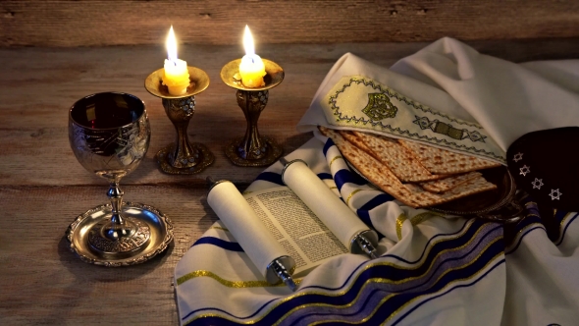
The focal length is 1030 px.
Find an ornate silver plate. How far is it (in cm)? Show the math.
Position in the image: (125, 256)
Edge pixels: (67, 239), (172, 230)
Span in pixels = √((172 − 67)² + (239 − 230)²) = 105 px
True span ≈ 9.9 cm
Distance from the camera = focal length × true span ÷ span in pixels = 1030 × 9.9 ÷ 105 = 97.1 cm
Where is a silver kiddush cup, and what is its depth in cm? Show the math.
Position in the image: (114, 159)
Edge pixels: (104, 92), (122, 265)
Span in pixels = √((122 − 104)² + (265 − 92)²) = 174 px
True span ≈ 15.9 cm
Distance from the camera = focal length × true span ÷ span in pixels = 1030 × 15.9 ÷ 174 = 94.1 cm
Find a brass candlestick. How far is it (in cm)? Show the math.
Position in the image: (181, 121)
Edge pixels: (186, 174), (187, 67)
Span in pixels = √((187 − 186)² + (174 − 67)²) = 107 px
True span ≈ 11.0 cm
Distance from the camera = focal length × true span ÷ span in pixels = 1030 × 11.0 ÷ 107 = 105.9 cm
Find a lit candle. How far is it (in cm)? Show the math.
Position in the image: (175, 69)
Edge pixels: (171, 26), (179, 94)
Span in pixels = √((179 − 171)² + (94 − 26)²) = 68 px
True span ≈ 6.7 cm
Distance from the camera = focal length × true span ÷ span in pixels = 1030 × 6.7 ÷ 68 = 101.5 cm
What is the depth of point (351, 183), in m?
1.009
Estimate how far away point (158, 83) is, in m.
1.012
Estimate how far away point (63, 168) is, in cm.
105.5
